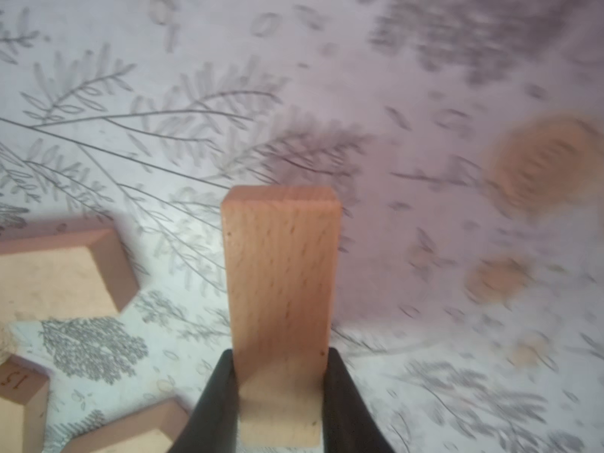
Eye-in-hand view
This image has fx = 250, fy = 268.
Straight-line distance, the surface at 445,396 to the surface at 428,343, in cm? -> 3.3 cm.
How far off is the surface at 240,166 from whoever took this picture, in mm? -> 86 mm.
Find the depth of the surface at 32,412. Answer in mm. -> 126 mm.
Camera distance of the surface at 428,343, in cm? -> 11.7 cm.
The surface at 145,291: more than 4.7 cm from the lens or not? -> Yes.
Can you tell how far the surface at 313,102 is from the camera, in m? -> 0.079 m.
